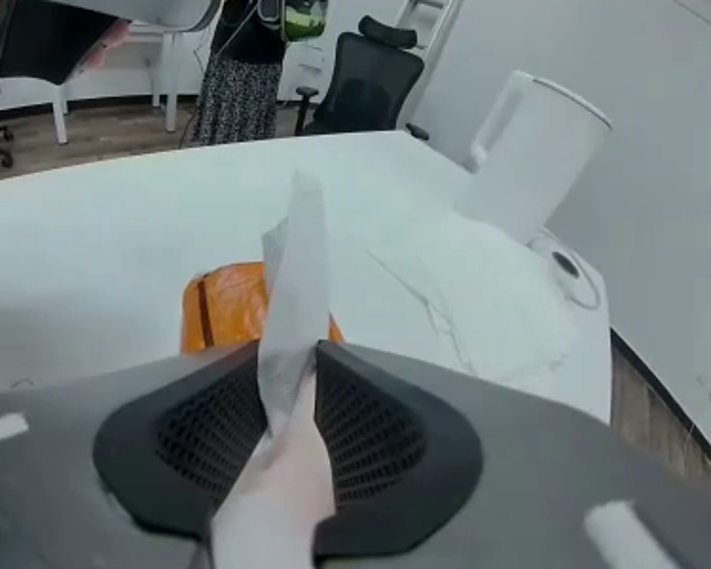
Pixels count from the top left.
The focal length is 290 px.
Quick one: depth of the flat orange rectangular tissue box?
134 millimetres
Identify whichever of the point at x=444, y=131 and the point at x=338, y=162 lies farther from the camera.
The point at x=444, y=131
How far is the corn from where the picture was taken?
No corn in view
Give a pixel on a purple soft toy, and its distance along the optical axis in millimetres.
Not in this picture
